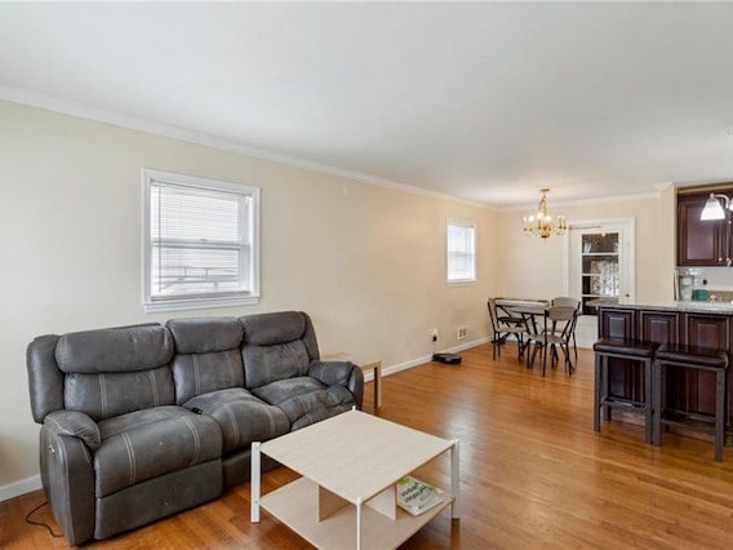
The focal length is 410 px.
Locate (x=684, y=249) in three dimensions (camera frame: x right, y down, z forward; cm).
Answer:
(442, -35, 574)

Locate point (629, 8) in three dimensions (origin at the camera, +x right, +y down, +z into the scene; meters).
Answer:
(1.11, -1.13, 1.75)

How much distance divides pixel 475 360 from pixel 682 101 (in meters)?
4.12

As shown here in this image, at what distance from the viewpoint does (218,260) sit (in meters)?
3.63

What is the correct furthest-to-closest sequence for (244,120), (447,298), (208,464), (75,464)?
(447,298) → (244,120) → (208,464) → (75,464)

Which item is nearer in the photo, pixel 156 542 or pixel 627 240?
pixel 156 542

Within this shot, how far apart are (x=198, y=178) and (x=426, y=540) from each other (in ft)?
9.96

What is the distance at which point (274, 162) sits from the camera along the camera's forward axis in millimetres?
3979

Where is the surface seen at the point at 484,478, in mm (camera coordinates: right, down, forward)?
(784, 1349, 2738)

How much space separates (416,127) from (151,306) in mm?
2481

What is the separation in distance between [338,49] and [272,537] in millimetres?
2528

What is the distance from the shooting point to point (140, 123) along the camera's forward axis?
10.0 ft

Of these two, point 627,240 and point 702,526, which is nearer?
point 702,526

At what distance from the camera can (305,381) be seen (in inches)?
134

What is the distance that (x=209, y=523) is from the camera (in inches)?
89.2

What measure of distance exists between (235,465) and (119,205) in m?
2.00

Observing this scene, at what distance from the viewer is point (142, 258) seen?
310cm

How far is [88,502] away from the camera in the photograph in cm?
204

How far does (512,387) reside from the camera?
475cm

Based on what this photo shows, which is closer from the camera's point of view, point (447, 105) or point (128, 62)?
point (128, 62)

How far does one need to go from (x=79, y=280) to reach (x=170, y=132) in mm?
1310

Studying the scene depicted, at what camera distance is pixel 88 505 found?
6.70 feet

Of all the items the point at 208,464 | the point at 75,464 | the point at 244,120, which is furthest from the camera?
the point at 244,120
